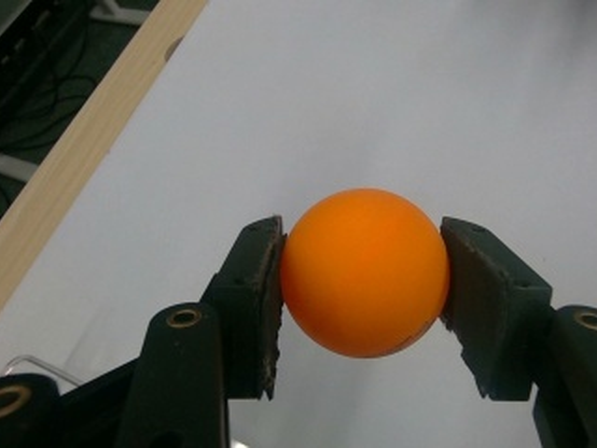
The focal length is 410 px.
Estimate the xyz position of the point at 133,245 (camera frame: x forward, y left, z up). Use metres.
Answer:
(0.327, 0.129, -0.017)

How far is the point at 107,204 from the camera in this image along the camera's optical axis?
353 mm

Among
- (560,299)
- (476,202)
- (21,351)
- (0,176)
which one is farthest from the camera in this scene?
(0,176)

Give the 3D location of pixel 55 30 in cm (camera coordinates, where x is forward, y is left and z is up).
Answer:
(175.6, 101.9, 81.3)

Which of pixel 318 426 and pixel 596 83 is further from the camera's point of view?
pixel 596 83

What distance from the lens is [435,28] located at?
341 mm

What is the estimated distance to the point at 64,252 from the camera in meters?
0.34

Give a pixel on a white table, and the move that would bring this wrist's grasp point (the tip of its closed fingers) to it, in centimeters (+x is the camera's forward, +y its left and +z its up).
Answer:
(508, 112), offset (17.6, -13.7, 8.9)

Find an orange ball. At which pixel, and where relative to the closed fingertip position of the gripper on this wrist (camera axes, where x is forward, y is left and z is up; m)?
[364, 273], offset (-0.032, 0.005, -0.003)

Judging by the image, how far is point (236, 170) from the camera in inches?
13.08

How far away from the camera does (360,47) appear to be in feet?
1.16

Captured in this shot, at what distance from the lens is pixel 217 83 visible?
1.257 ft

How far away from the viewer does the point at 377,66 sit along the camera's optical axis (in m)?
0.34

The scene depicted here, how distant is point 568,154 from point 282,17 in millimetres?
288

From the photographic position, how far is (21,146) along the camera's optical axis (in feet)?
4.88

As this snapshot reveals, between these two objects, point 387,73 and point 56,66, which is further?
point 56,66

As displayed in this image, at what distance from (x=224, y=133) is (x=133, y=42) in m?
0.23

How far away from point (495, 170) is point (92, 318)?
310 millimetres

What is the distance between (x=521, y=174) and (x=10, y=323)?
39.5 centimetres
